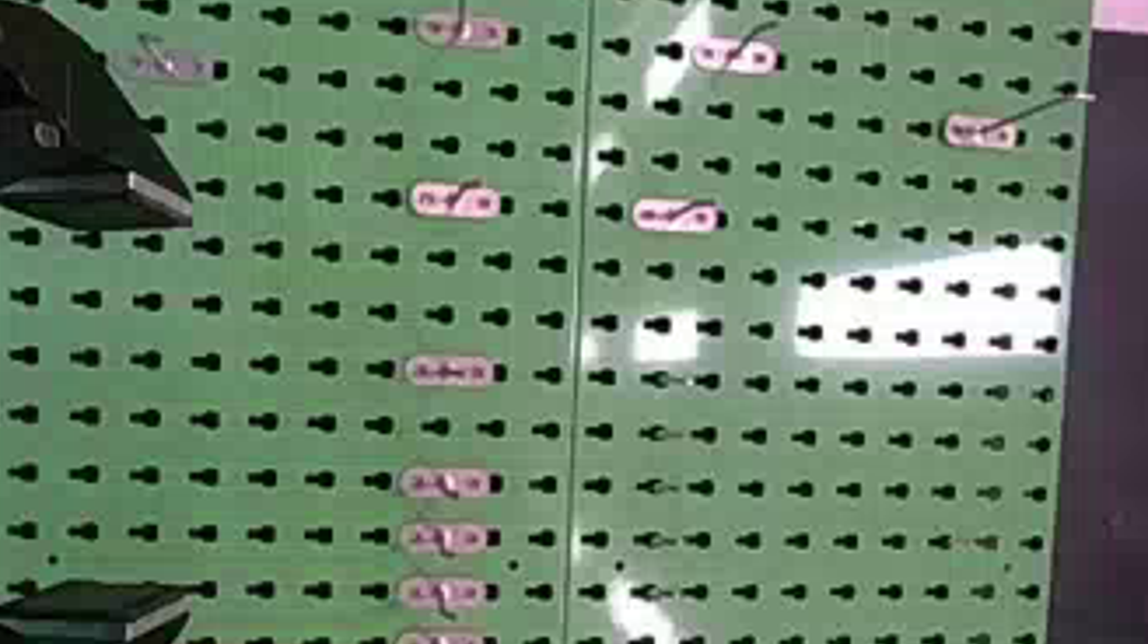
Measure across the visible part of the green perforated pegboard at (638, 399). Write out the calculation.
Physical size ≈ 97.3 cm
Edges: (1, 399), (1058, 399)
Size in pixels = 1058 - 1 = 1057 px
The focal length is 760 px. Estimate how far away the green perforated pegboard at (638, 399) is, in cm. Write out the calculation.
Depth = focal length · physical size / size in pixels = 760 · 97.3 / 1057 = 70.0 cm
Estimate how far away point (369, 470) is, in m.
0.667
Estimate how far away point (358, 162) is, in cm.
64.7
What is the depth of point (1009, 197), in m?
0.711
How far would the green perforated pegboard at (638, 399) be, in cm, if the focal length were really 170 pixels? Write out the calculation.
Depth = focal length · physical size / size in pixels = 170 · 97.3 / 1057 = 15.6 cm
